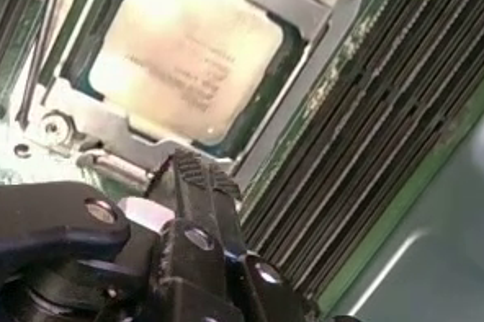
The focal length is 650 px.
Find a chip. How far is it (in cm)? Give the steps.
Location: (187, 53)
Edge pixels: (116, 16), (257, 89)
Span in pixels = sqrt((257 - 116)^2 + (89 - 16)^2) = 159 px
True span: about 4.3 cm
Depth = focal length * true span / span in pixels = 650 * 4.3 / 159 = 17.6 cm
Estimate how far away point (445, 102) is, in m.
0.190
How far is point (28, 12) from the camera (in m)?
0.172
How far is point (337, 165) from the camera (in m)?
0.198
